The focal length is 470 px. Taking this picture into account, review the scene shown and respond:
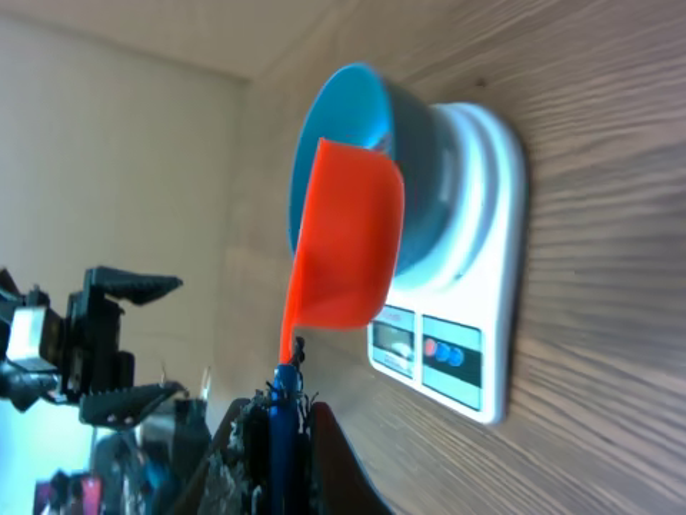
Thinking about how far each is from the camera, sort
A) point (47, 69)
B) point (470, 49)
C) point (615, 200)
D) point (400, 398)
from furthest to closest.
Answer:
1. point (47, 69)
2. point (400, 398)
3. point (470, 49)
4. point (615, 200)

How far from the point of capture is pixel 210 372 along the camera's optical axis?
42.18 inches

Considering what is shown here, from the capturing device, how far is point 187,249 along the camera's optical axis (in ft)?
3.400

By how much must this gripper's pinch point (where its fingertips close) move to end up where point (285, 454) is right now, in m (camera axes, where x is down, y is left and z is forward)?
(-0.003, -0.001, -0.021)

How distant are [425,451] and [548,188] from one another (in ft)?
0.721

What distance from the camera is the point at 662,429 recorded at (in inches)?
9.13

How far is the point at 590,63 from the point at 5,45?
100.1 centimetres

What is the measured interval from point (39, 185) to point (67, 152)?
0.289 feet

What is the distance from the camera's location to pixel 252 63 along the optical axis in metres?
0.918

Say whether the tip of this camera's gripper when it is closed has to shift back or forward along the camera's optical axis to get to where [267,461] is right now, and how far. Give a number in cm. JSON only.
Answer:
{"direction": "back", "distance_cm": 2.5}

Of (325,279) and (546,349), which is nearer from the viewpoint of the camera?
(325,279)

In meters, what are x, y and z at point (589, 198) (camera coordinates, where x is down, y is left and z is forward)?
(-0.034, -0.139, 0.277)

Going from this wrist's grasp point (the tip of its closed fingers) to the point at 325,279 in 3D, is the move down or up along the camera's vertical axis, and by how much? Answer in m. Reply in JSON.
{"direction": "up", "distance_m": 0.028}

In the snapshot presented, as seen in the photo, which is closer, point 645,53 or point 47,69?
point 645,53

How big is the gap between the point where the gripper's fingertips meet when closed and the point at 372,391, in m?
0.376

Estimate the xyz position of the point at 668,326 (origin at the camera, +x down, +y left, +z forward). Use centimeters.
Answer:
(3.3, -15.3, 23.5)

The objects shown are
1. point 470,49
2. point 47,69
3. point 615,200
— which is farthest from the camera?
point 47,69

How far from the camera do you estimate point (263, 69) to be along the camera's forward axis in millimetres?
937

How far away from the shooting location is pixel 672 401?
0.230 m

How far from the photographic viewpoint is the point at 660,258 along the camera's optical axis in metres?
0.241

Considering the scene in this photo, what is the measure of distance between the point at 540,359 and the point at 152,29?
843 mm

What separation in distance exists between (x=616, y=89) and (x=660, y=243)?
0.297 ft

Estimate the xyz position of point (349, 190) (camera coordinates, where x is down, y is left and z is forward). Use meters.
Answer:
(-0.020, -0.002, 0.138)

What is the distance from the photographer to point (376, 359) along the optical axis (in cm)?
42.4

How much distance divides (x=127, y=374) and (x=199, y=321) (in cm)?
66.3

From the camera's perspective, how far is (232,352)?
92.3cm

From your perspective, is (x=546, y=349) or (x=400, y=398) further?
(x=400, y=398)
